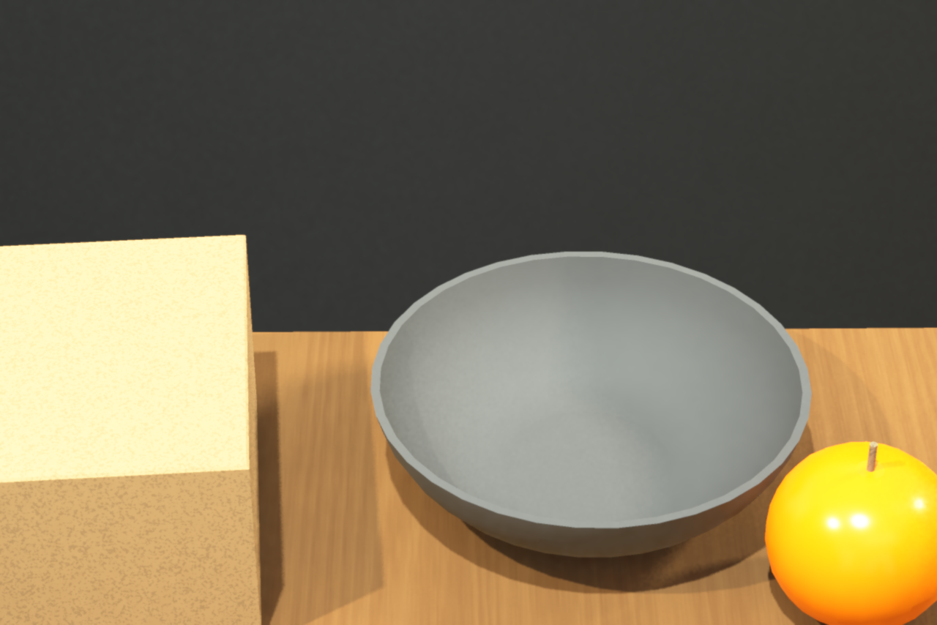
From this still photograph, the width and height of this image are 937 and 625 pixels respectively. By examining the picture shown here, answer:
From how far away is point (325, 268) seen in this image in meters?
1.23

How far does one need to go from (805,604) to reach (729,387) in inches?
4.36

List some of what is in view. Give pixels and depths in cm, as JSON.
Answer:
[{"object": "bowl", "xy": [590, 401], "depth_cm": 88.1}]

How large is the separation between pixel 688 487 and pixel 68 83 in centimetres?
44.6

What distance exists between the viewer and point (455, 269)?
1.23 metres

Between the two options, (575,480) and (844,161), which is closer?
(575,480)

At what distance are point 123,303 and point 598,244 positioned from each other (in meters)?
0.45

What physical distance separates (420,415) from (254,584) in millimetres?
105

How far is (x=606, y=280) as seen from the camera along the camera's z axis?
35.03 inches

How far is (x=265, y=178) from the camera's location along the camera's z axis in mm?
1200

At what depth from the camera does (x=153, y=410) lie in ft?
2.52

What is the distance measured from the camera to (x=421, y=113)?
117.8cm

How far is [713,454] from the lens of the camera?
0.85 m

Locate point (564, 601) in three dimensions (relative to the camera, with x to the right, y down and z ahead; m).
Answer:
(0.031, 0.093, 0.807)

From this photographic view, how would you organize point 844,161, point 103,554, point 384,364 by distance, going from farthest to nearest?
point 844,161
point 384,364
point 103,554

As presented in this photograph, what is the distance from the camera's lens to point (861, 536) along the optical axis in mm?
761

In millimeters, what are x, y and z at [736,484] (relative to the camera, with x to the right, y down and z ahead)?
(89, 57, 831)
